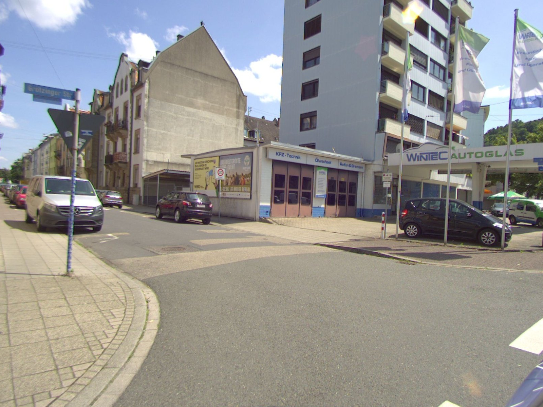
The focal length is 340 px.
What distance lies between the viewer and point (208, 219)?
58.0ft

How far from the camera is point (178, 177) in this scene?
110 ft

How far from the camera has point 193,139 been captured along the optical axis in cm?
3695

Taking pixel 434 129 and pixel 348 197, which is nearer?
pixel 348 197

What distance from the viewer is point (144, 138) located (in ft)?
110

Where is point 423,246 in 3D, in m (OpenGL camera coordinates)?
(4.98, -1.35, -10.95)

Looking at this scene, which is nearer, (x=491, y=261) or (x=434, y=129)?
(x=491, y=261)

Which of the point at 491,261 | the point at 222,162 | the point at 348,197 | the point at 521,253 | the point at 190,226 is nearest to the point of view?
the point at 491,261

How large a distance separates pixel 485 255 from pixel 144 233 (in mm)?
10700

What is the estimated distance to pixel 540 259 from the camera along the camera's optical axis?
9270 millimetres

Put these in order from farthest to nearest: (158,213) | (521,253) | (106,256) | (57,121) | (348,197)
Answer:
(348,197), (158,213), (521,253), (106,256), (57,121)

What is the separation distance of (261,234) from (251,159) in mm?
6798

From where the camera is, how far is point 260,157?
61.0ft

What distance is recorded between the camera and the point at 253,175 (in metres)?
19.1

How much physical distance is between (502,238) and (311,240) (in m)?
6.63

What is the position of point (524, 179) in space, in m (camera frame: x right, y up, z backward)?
(38.08, 3.41, -50.13)

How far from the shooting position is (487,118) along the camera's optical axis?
4238cm

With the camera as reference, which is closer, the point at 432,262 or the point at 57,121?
the point at 57,121

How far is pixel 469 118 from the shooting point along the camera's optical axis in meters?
38.1

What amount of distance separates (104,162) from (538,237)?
41.9m

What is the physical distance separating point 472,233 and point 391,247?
3.74 meters

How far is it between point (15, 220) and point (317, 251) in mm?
12934

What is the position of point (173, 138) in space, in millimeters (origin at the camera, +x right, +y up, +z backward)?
(-10235, 6568, -35523)
